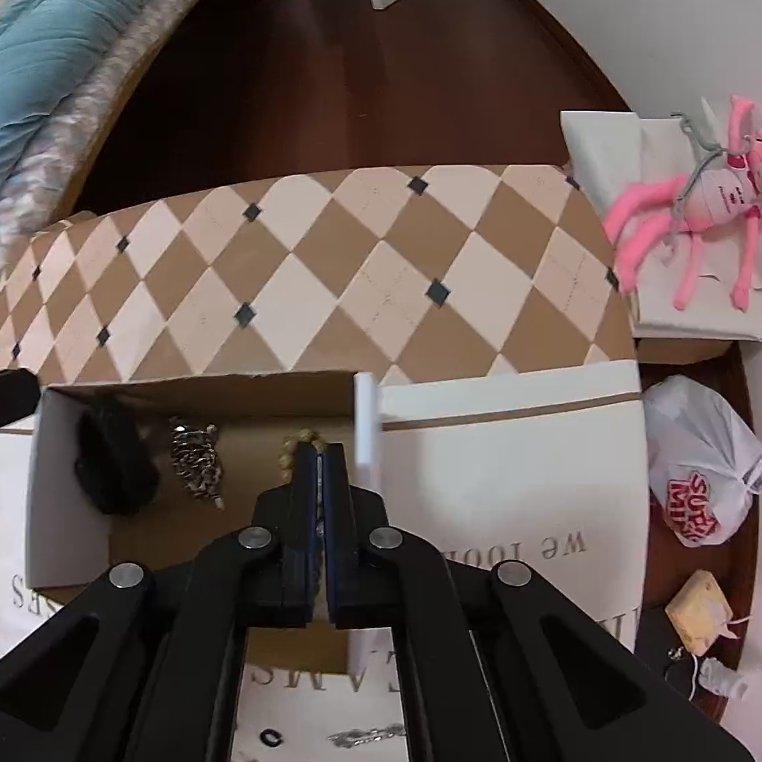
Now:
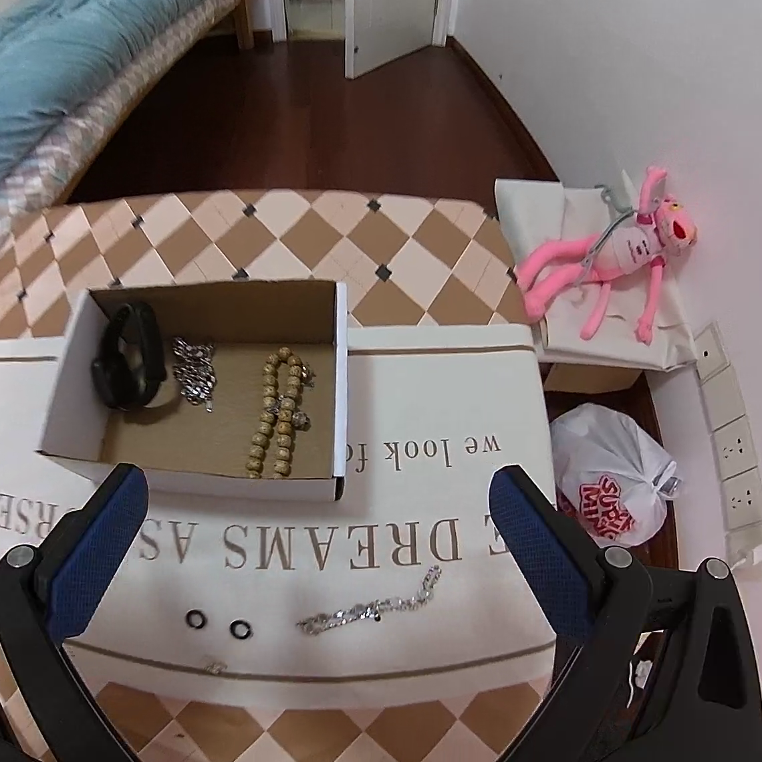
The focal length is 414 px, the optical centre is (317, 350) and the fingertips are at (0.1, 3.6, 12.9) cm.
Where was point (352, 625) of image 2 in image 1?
[388, 740]
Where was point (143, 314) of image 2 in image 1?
[111, 420]
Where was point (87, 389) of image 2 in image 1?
[75, 494]
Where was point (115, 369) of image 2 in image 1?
[104, 467]
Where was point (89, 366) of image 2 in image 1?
[72, 468]
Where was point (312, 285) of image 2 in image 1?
[322, 374]
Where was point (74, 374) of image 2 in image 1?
[53, 483]
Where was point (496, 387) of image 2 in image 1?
[589, 456]
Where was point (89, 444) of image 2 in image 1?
[93, 550]
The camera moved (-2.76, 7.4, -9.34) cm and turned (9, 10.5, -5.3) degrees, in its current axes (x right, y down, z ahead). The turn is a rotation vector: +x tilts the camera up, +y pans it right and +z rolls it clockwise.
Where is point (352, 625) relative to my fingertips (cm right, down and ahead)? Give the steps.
Match in image 1: (388, 740)
Lens distortion: too large to triangulate
Estimated depth ≈ 21.0 cm
Right of the camera ≈ 2.1 cm
Down from the camera ≈ 16.7 cm
Offset = (right, down, depth) - fingertips = (2.1, 16.7, 21.0) - (0.1, 3.6, 12.9) = (2.0, 13.1, 8.1) cm
Between the fingers? no
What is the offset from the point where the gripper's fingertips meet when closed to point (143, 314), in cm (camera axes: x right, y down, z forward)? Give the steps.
Match in image 1: (111, 420)
Lens distortion: noticeable, but triangulation still works here
Without the rotation = (111, 420) rotated by (-9, -10.5, 5.3) degrees = (-16, 476)
Disparity in y = 476 - 314 = 162 px
Pixels from centre = 476 - 350 = 126 px
Depth = (focal length × move down - pixels from centre × move ahead) / disparity = (414 × 7.4 - 126 × (-9.34)) / 162 = (3063.6 - (-1176.84)) / 162 = 4240.44 / 162 = 26.2 cm
Right of the camera ≈ -11.8 cm
Down from the camera ≈ -2.5 cm
Offset = (right, down, depth) - fingertips = (-11.8, -2.5, 26.2) - (0.1, 3.6, 12.9) = (-11.9, -6.1, 13.3) cm
Between the fingers? no
